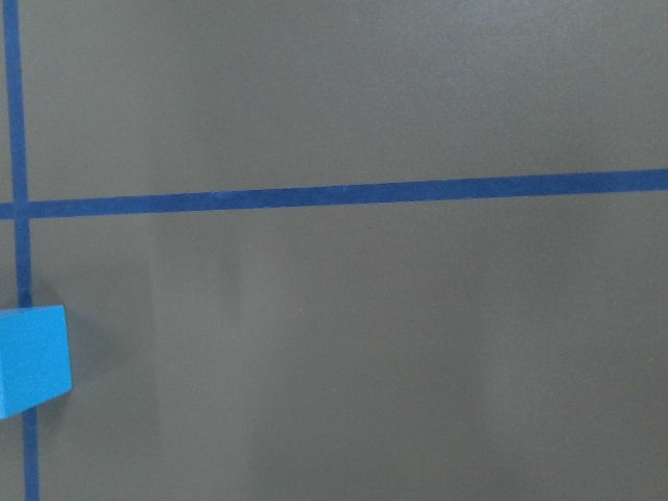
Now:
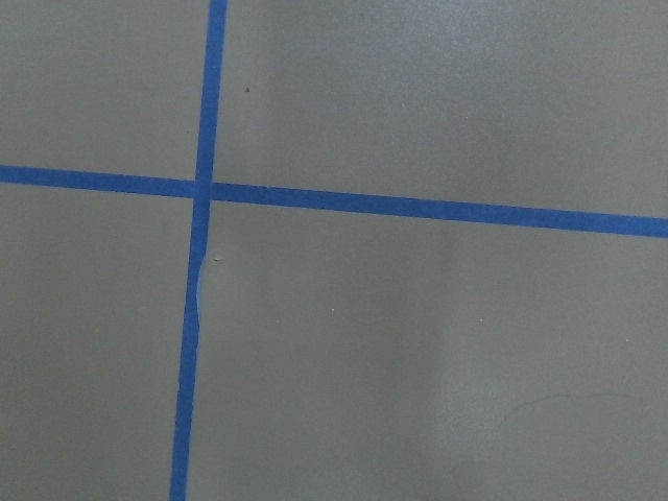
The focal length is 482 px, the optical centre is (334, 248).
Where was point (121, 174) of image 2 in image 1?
[650, 170]
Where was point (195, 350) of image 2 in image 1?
out of view
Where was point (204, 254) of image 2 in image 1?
out of view
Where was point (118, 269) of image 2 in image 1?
[657, 284]
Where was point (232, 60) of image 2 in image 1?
out of view
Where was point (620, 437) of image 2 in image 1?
out of view
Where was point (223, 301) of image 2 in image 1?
out of view
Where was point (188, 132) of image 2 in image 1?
out of view
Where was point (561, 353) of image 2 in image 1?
out of view
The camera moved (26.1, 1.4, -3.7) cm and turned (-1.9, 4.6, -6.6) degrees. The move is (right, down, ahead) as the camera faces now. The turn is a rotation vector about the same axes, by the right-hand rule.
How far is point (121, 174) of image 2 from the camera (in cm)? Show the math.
Same point in image 1: (650, 170)
Lens distortion: small
With the camera's turn undone = (650, 170) rotated by (1.9, -4.6, 6.6) degrees = (606, 191)
Shift in x = 606 − 121 = 485 px
Pixels from centre = 606 − 334 = 272 px
Depth = (focal length × move right − pixels from centre × move ahead) / shift = (482 × 26.1 − 272 × (-3.7)) / 485 = (12580.2 − (-1006.4)) / 485 = 13586.6 / 485 = 28.0 cm
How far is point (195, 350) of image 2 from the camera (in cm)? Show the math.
Same point in image 1: out of view, so can't triangulate
Depth by eye ≈ 28.0 cm
